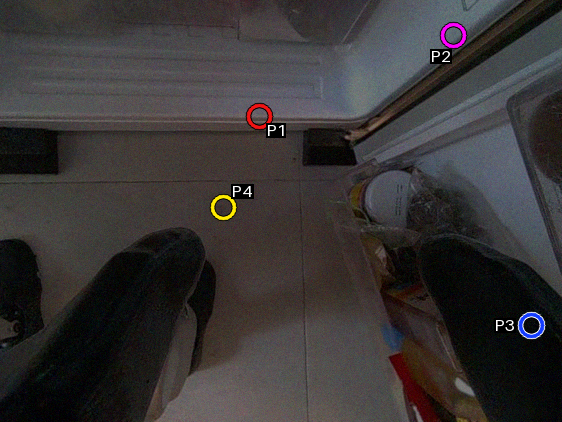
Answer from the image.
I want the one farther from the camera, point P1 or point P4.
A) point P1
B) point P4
B) point P4

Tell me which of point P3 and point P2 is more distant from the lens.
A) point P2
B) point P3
A) point P2

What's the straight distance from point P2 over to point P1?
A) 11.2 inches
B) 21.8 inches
A) 11.2 inches

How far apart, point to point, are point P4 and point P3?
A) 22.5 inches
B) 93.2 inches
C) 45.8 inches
A) 22.5 inches

